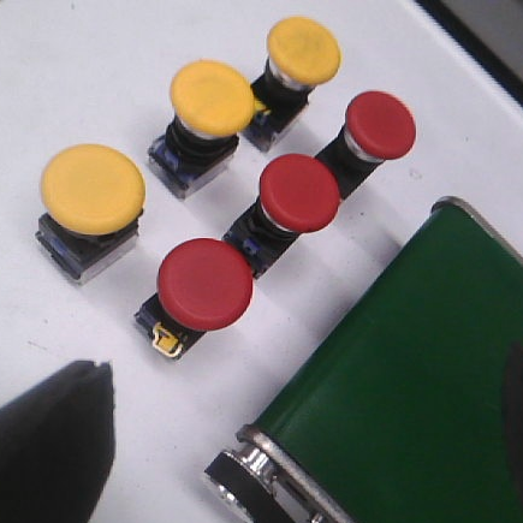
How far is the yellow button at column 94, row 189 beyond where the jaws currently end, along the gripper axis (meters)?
That'd be 0.134 meters.
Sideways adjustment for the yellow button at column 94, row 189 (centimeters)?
8.3 centimeters left, roughly.
